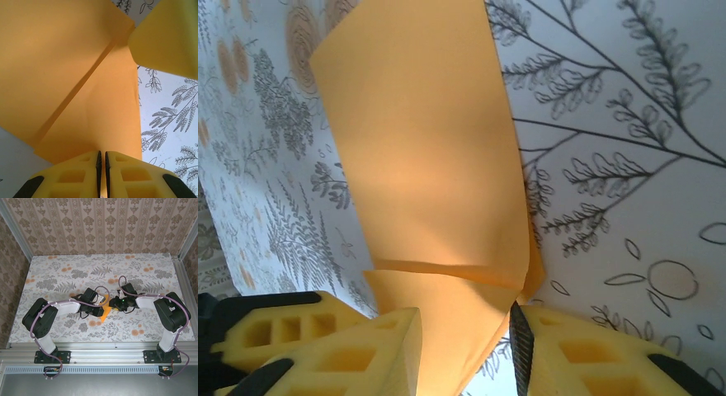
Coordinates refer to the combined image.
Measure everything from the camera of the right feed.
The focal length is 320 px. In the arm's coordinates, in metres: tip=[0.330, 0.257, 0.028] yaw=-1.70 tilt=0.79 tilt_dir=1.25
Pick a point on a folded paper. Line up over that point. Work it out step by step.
Folded paper: at (421, 148)
Going straight down, the gripper lands at: (497, 299)
Error right in the picture ≈ -0.034 m
Error up in the picture ≈ 0.045 m
Picture right, in the arm's axes = (cos(yaw), sin(yaw)) = (cos(-1.70), sin(-1.70)) = (-0.129, -0.992)
Picture up, in the arm's axes = (-sin(yaw), cos(yaw)) = (0.992, -0.129)
Move = error right × picture right + error up × picture up = -0.034 × (-0.129, -0.992) + 0.045 × (0.992, -0.129) = (0.049, 0.028) m
New position = tip + move = (0.330, 0.257) + (0.049, 0.028) = (0.379, 0.285) m
Distance to move = √(0.049² + 0.028²) = 0.056 m
Lined up already (within 0.02 m)? 0.056 ≥ 0.02, so no
